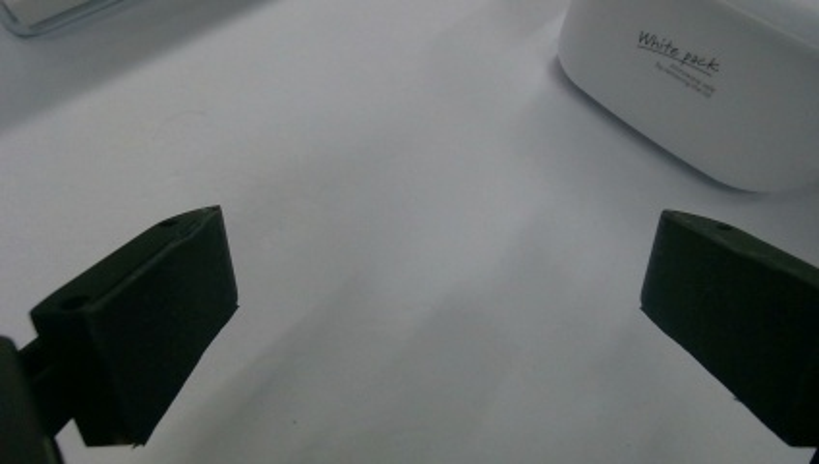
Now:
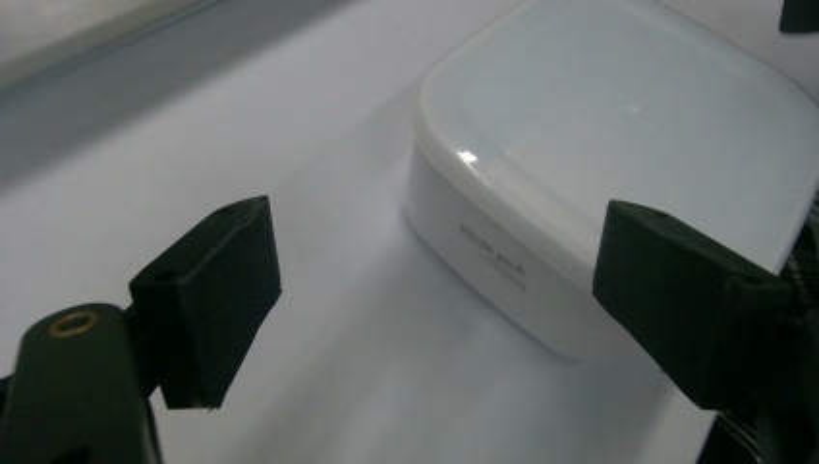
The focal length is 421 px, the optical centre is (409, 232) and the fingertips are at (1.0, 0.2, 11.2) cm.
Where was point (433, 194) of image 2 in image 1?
[602, 12]
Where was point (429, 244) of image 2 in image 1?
[582, 88]
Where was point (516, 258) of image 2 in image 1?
[711, 47]
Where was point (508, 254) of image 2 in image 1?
[701, 46]
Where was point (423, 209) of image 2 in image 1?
[584, 42]
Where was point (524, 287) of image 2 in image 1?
[712, 90]
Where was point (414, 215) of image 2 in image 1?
[568, 60]
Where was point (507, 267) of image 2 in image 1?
[693, 70]
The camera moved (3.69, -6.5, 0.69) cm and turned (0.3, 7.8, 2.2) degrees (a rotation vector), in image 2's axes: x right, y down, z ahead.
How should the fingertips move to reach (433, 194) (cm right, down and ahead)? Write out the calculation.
Match in image 1: (602, 12)
Lens distortion: small
Corrected for the turn = (602, 12) rotated by (-0.3, -7.8, -2.2) degrees = (528, 20)
Disparity in y = 20 - 194 = -174 px
Pixels from centre = 20 - 232 = -212 px
Depth = (focal length * move down - pixels from centre * move ahead) / disparity = (421 * (-6.5) - (-212) * 0.69) / (-174) = (-2736.5 - (-146.28)) / (-174) = -2590.22 / (-174) = 14.9 cm
Right of the camera = (x - centre x) * depth / focal length = (433 - 409) * 14.9 / 421 = 0.8 cm
Down from the camera = (y - centre y) * depth / focal length = (194 - 232) * 14.9 / 421 = -1.3 cm
Offset = (right, down, depth) - fingertips = (0.8, -1.3, 14.9) - (1.0, 0.2, 11.2) = (-0.2, -1.5, 3.7) cm
Between the fingers? no
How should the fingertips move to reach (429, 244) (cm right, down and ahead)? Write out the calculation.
Match in image 1: (582, 88)
Lens distortion: small
Corrected for the turn = (582, 88) rotated by (-0.3, -7.8, -2.2) degrees = (513, 92)
Disparity in y = 92 - 244 = -152 px
Pixels from centre = 92 - 232 = -140 px
Depth = (focal length * move down - pixels from centre * move ahead) / disparity = (421 * (-6.5) - (-140) * 0.69) / (-152) = (-2736.5 - (-96.6)) / (-152) = -2639.9 / (-152) = 17.4 cm
Right of the camera = (x - centre x) * depth / focal length = (429 - 409) * 17.4 / 421 = 0.8 cm
Down from the camera = (y - centre y) * depth / focal length = (244 - 232) * 17.4 / 421 = 0.5 cm
Offset = (right, down, depth) - fingertips = (0.8, 0.5, 17.4) - (1.0, 0.2, 11.2) = (-0.2, 0.3, 6.2) cm
Between the fingers? no
